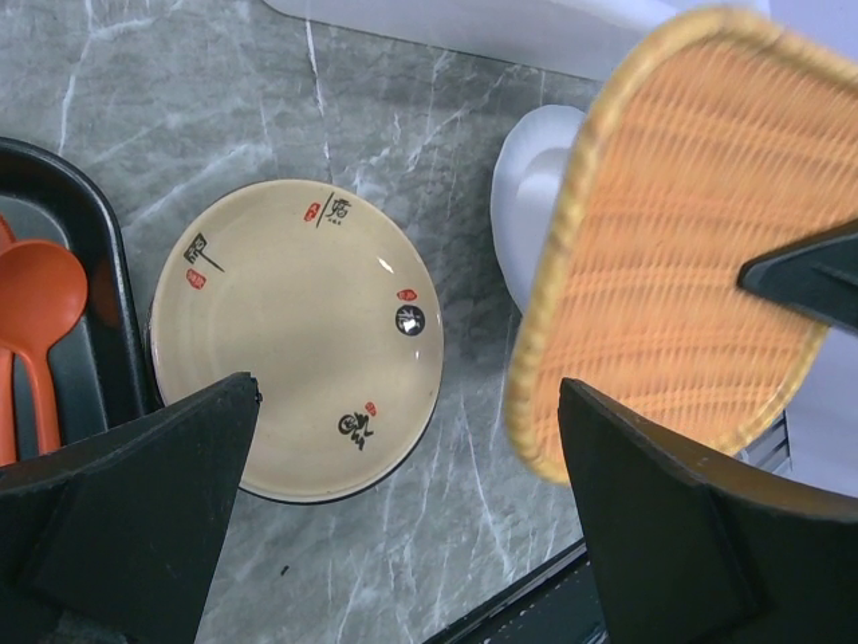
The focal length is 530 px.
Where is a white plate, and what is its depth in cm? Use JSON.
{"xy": [538, 146], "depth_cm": 37.1}
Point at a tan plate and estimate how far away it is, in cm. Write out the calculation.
Position in the image: (292, 287)
Edge pixels: (195, 222), (408, 453)
Size in pixels = √((408 - 195)² + (453 - 222)²) = 314 px
True size ≈ 15.3 cm
Distance = focal length · true size / size in pixels = 530 · 15.3 / 314 = 25.8 cm
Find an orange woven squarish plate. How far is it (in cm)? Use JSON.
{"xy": [716, 150], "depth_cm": 21.1}
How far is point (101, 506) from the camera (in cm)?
7.9
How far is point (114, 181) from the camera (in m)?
0.236
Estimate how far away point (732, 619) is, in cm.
6.7
